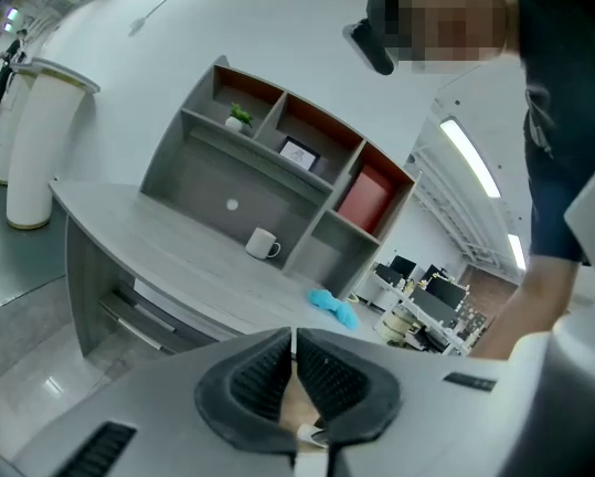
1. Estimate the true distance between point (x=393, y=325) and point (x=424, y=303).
~66.4 cm
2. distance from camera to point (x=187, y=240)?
Its depth is about 40.4 cm.
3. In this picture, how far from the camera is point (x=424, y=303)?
About 197.8 cm.
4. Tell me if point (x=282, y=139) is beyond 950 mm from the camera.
no
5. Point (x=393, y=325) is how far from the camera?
About 233.5 cm from the camera.
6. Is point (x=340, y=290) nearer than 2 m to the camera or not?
yes
